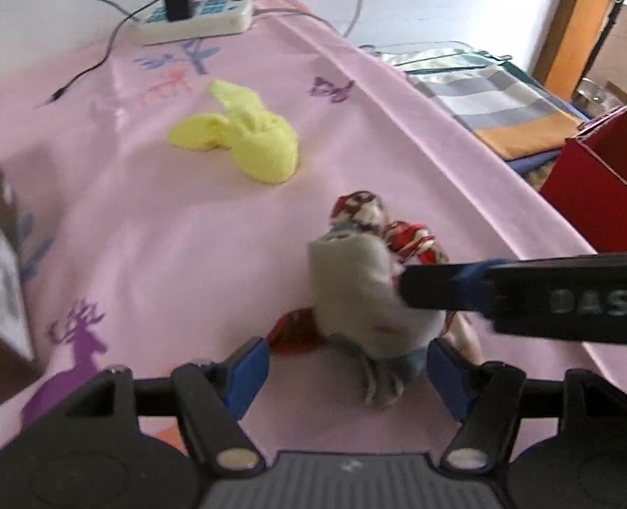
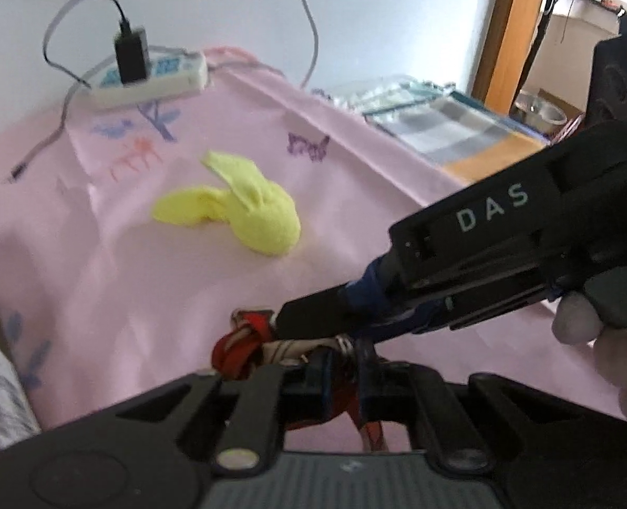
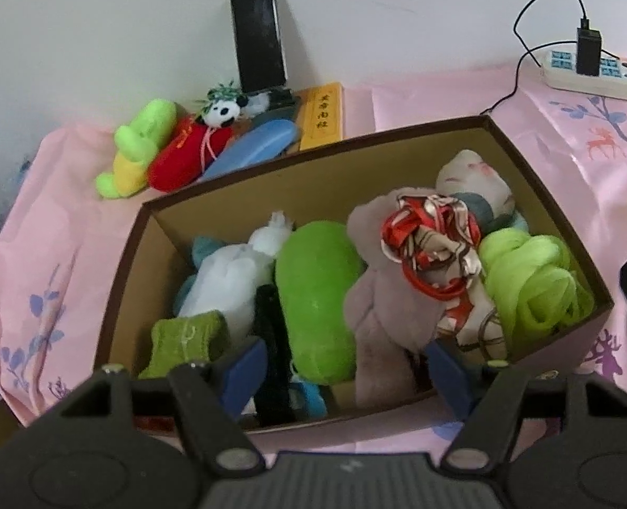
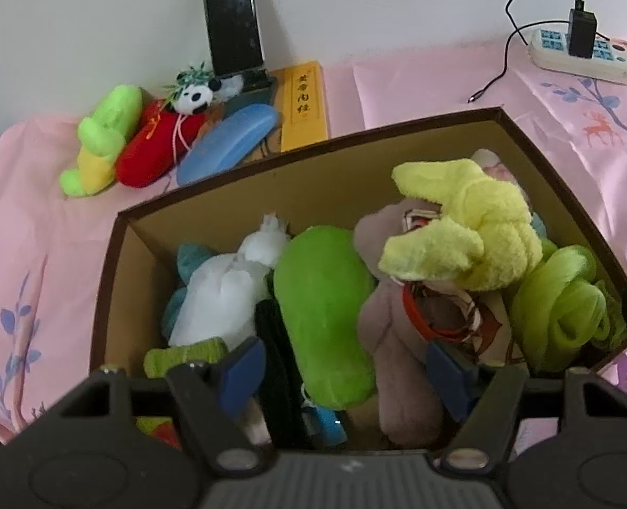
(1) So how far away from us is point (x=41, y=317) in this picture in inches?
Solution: 16.2
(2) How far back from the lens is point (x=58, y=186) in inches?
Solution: 20.7
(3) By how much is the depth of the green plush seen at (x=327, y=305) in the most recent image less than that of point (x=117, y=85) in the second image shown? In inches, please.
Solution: 7.3
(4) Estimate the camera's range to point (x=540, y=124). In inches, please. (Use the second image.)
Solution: 62.5
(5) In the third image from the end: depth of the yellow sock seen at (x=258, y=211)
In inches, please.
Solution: 10.2
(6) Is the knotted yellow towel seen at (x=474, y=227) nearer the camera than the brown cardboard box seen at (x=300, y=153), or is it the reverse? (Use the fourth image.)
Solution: knotted yellow towel
